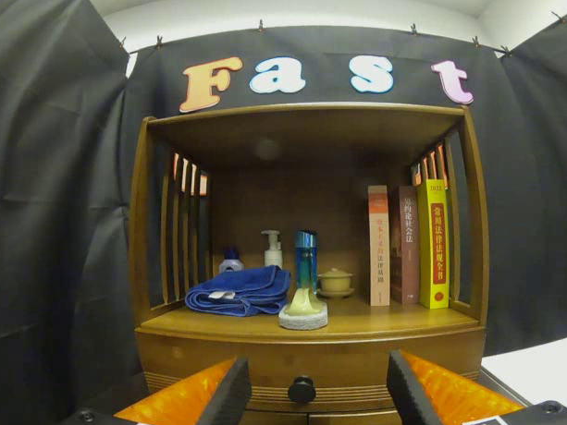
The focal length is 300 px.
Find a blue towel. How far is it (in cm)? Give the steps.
Location: (256, 285)
Edges: (185, 297), (288, 288)
Apparent size = √((288 − 185)² + (297 − 288)²) = 103 px
Real size ≈ 20.5 cm
Distance from the camera = focal length × real size ÷ apparent size = 300 × 20.5 ÷ 103 = 59.7 cm
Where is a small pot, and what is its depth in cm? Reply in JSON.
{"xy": [335, 280], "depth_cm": 70.9}
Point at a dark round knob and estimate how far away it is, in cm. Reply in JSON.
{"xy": [301, 393], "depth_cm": 36.8}
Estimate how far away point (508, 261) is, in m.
1.01
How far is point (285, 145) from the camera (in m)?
0.63
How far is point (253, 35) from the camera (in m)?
1.15
